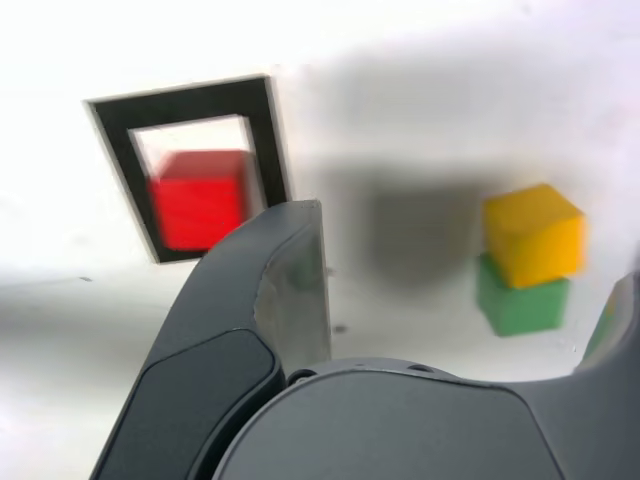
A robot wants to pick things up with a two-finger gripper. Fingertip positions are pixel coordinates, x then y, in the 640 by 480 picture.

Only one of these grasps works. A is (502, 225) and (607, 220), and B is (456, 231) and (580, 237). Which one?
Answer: B

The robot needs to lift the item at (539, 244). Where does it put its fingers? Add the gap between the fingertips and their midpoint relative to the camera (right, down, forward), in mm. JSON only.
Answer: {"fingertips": [[474, 210], [569, 189]], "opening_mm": 55, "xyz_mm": [121, -24, 229]}

